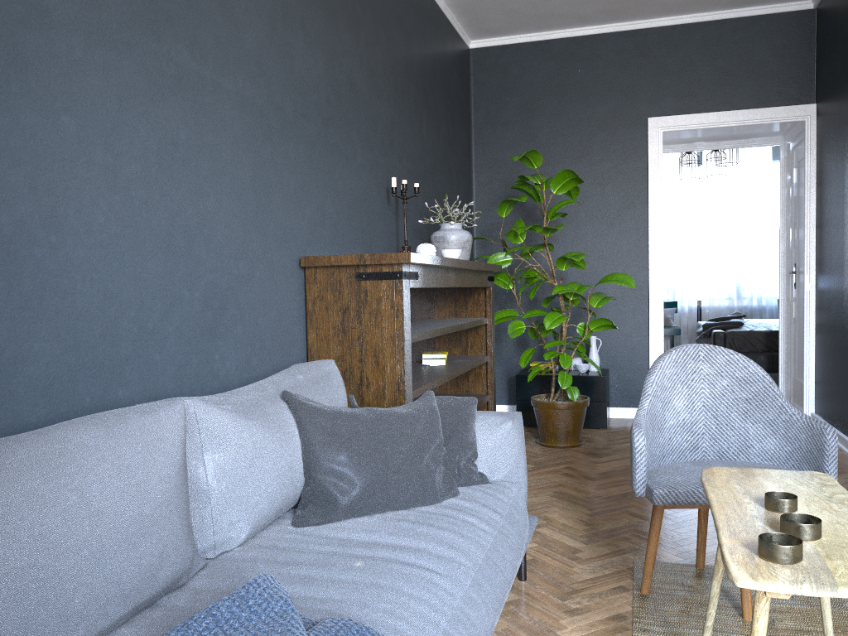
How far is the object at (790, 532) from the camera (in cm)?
141.3
